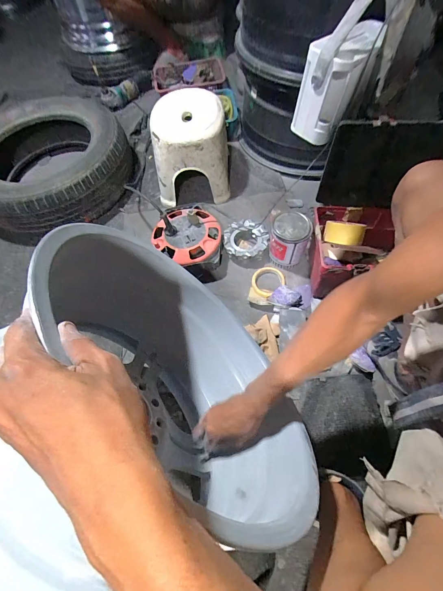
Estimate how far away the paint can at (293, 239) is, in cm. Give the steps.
Edge pixels: (291, 211), (290, 267)
Real span ≈ 15.4 cm
Span in pixels = √((291 − 290)² + (267 − 211)²) = 56 px
Focal length ≈ 280 px
Depth = focal length × real span / span in pixels = 280 × 15.4 / 56 = 77.0 cm
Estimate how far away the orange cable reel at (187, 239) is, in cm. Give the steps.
Edge pixels: (151, 238), (222, 238)
Real span ≈ 21.4 cm
Span in pixels = 222 − 151 = 71 px
Depth = focal length × real span / span in pixels = 280 × 21.4 / 71 = 84.4 cm
